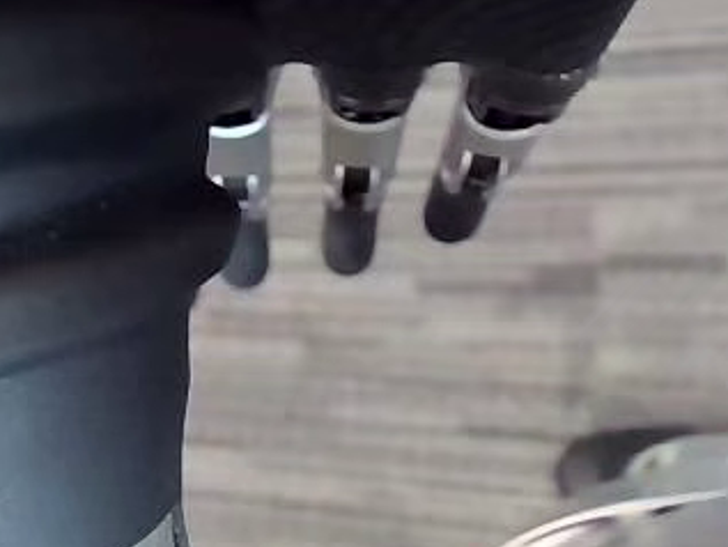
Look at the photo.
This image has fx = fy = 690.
Is the spot at x=26, y=545 nearer to the point the photo was taken from than the spot at x=667, y=122?
Answer:
yes
Distance of the spot at x=605, y=8 from the lens? (in inches) No need to be exact. Just the number.
Answer:
4
Checking: how far is the spot at x=589, y=44 from my camera right now? (in inches) No need to be exact. Just the number.
Answer:
4
Looking at this photo, what's the depth of the spot at x=329, y=329? (in inches) No need to be exact. Just the number.
Answer:
25
How far does the camera sit from the spot at x=235, y=424? (in inches) No need to be exact. Just the number.
Answer:
24
How far is the spot at x=260, y=474 from where the picture was taken? (in inches) No need to be exact. Just the number.
Answer:
24
